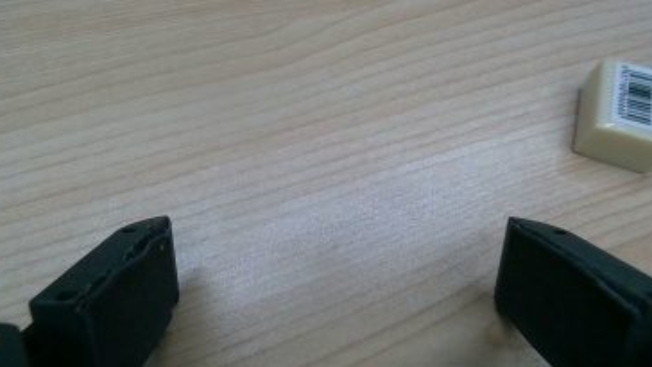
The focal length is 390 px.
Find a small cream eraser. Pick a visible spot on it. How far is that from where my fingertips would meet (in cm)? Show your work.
Where the fingertips would meet: at (332, 240), depth ≈ 11.4 cm
Small cream eraser: at (627, 135), depth ≈ 11.1 cm
Ahead = object depth − fingertip depth = 11.1 − 11.4 = -0.3 cm
Right of the fingertips ≈ 8.5 cm
Down from the fingertips ≈ -3.1 cm
Total distance = √(ahead² + right² + down²) = √((-0.3)² + 8.5² + (-3.1)²) = 9.1 cm
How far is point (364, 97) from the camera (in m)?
0.135
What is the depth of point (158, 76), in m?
0.140
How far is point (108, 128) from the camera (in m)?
0.128
